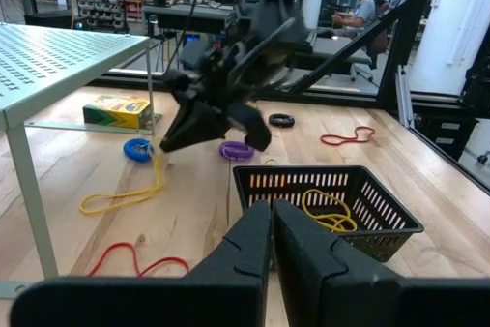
Q1. What's the horizontal offset of the basket @ <361, 199> from the tool tip in this view in centimeters? Roughly is fine.
A1. right 12 centimeters

Q2. fingertips to the purple coil @ <235, 151> under 51 centimeters?
A2. yes

